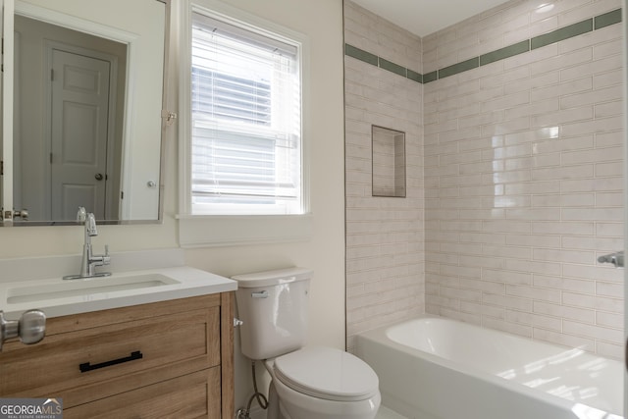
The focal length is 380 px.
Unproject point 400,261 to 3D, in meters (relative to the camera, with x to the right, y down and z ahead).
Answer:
(0.65, 0.39, 2.85)

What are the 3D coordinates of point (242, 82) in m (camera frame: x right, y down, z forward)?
(-0.39, -0.70, 2.08)

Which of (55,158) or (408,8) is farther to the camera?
(408,8)

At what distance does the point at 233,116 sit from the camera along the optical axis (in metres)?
2.02

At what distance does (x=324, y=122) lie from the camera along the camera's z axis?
239cm

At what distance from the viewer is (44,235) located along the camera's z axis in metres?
1.47

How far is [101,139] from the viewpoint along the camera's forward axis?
1.57m

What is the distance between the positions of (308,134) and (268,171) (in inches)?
13.8

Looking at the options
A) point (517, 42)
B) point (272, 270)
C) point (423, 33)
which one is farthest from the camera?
point (423, 33)

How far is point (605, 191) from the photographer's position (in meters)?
2.11

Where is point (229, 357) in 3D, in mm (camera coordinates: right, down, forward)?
(-306, 535, 1364)

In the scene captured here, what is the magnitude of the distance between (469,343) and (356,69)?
6.75ft

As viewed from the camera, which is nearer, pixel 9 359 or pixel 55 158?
pixel 9 359

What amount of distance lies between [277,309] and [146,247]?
68 centimetres

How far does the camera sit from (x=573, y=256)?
2.24 metres

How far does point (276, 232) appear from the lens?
213 cm

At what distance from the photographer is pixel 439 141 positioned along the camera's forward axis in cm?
295

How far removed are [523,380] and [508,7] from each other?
2384 millimetres

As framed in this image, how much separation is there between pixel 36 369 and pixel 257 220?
119 cm

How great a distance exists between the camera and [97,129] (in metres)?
1.56

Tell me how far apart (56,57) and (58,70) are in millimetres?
49

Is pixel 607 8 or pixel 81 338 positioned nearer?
pixel 81 338

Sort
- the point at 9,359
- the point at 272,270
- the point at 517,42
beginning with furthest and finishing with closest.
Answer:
1. the point at 517,42
2. the point at 272,270
3. the point at 9,359
